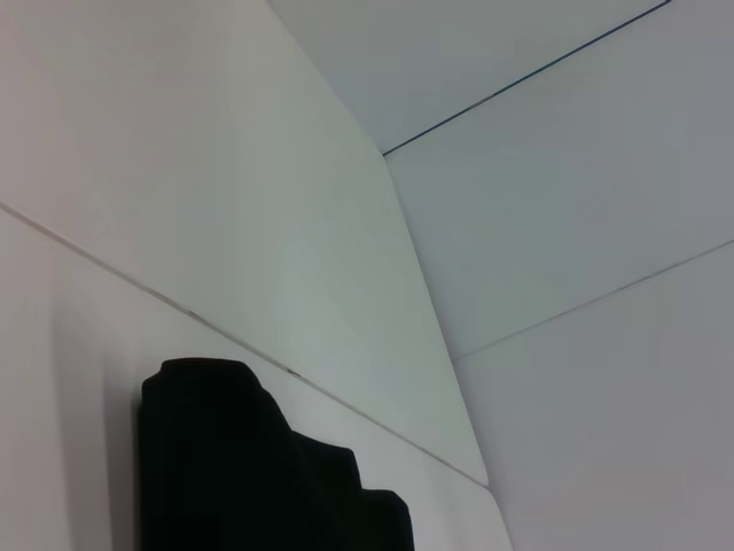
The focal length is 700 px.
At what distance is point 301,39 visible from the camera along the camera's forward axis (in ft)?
3.109

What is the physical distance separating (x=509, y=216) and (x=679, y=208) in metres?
0.226

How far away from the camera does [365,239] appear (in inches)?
32.94

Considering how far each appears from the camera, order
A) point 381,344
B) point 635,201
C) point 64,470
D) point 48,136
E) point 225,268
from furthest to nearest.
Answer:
point 635,201 > point 381,344 > point 225,268 > point 48,136 > point 64,470

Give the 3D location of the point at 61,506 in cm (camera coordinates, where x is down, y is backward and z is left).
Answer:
(8.7, -27.0, 11.4)

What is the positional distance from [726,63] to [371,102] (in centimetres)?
49.5

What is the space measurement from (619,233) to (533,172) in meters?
0.162

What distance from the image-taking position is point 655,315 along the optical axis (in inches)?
34.91

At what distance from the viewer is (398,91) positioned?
1066 millimetres

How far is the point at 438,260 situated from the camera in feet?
3.495

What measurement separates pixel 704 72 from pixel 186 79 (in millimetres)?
748

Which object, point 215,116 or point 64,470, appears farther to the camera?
point 215,116

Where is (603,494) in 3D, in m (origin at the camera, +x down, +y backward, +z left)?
(0.255, -0.838, -0.291)

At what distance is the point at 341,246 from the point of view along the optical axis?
738mm

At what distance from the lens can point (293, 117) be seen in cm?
78.1

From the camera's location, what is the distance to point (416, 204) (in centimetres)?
111.7

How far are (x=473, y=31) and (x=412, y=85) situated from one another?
11.7cm

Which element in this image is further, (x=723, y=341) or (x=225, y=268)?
(x=723, y=341)

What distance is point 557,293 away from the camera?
0.958 meters

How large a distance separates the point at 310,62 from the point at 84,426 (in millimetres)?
764

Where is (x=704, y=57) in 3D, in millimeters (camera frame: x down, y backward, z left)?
(-307, -976, -478)

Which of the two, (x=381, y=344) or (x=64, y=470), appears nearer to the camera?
(x=64, y=470)

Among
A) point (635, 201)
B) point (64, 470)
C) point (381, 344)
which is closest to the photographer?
point (64, 470)
